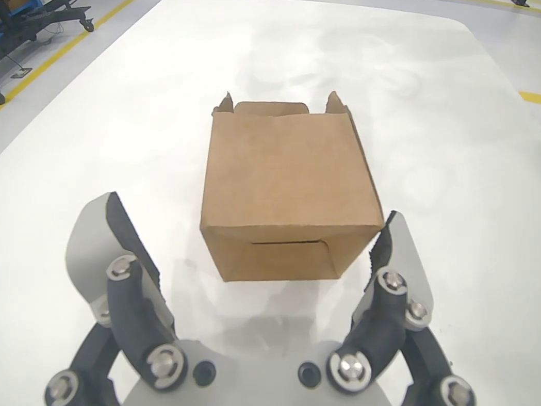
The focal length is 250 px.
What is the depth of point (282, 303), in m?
0.161
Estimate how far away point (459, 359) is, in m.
0.140
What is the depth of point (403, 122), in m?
0.266
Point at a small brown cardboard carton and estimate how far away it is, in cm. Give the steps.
Pixel: (291, 202)
Edge pixels: (204, 188), (373, 185)
Size in the image = sqrt((373 - 204)^2 + (188 - 185)^2) = 169 px
True size: about 7.8 cm
Depth = focal length * true size / size in the image = 250 * 7.8 / 169 = 11.5 cm
